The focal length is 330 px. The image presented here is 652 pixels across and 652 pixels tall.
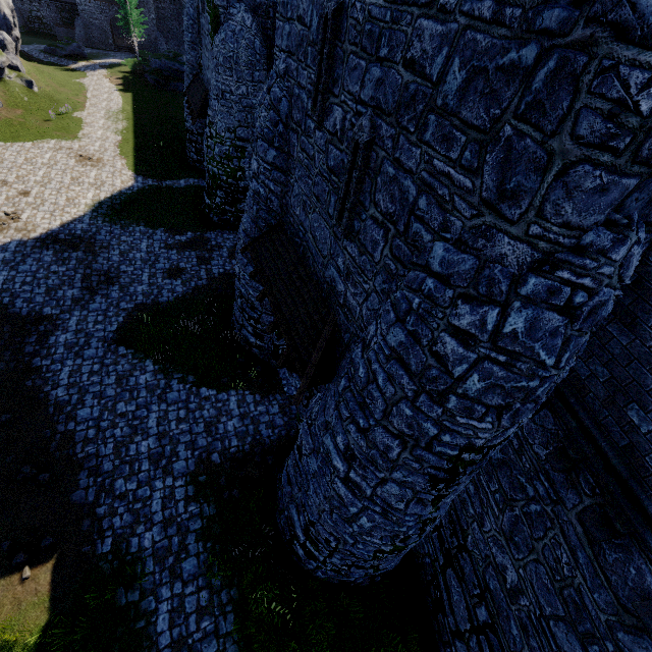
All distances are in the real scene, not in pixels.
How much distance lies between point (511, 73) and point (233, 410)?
474 inches

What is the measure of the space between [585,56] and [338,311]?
557 cm

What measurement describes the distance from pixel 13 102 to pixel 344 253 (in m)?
36.0

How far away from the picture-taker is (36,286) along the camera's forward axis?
47.4 ft

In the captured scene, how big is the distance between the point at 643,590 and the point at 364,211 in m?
6.86

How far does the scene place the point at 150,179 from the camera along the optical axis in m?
23.5

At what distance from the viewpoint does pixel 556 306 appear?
11.6 feet

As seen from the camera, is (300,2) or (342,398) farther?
(300,2)

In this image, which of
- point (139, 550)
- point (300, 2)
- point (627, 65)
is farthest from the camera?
point (139, 550)

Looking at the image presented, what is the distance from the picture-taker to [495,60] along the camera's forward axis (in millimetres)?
3320

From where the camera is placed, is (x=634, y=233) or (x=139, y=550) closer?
(x=634, y=233)

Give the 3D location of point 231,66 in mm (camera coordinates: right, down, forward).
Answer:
(-4715, -12974, 16312)

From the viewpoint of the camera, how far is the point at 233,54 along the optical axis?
15977mm

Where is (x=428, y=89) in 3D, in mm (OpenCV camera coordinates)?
(1311, -3034, 4176)

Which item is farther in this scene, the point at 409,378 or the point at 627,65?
the point at 409,378

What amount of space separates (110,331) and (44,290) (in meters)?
3.91

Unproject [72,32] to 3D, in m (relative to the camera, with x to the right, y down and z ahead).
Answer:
(-37.52, -43.56, 48.31)

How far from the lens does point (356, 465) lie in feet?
20.4

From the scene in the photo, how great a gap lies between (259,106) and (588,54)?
28.8 feet

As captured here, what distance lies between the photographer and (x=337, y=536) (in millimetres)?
7547

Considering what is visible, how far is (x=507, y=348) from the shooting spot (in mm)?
3711

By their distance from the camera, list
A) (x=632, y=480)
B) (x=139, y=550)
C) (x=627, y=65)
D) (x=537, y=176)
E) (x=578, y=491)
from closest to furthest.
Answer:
(x=627, y=65) → (x=537, y=176) → (x=632, y=480) → (x=578, y=491) → (x=139, y=550)

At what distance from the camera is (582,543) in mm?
5199
